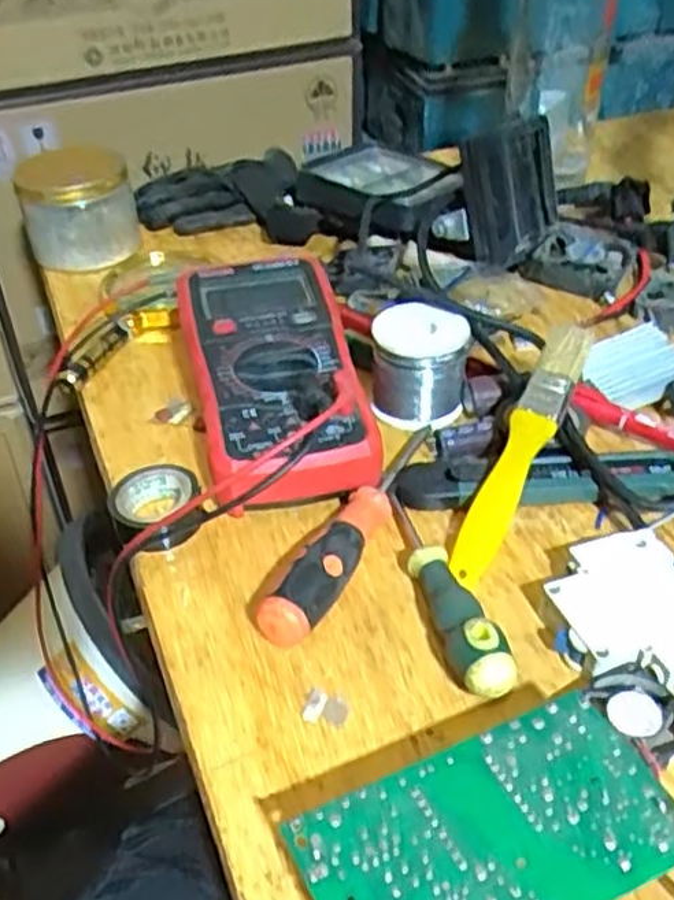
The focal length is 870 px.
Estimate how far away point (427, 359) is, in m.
0.475
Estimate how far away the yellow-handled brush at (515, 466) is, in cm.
43.8
